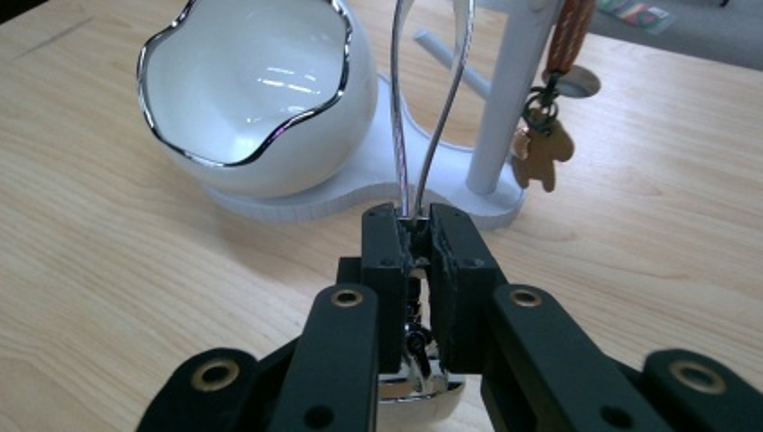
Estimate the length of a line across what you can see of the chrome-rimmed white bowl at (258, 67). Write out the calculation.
Physical size ≈ 13.1 cm
Edge pixels: (139, 99), (375, 99)
Size in the image = 375 - 139 = 236 px
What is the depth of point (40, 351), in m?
0.211
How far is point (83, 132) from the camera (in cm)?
31.2
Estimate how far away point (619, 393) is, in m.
0.051
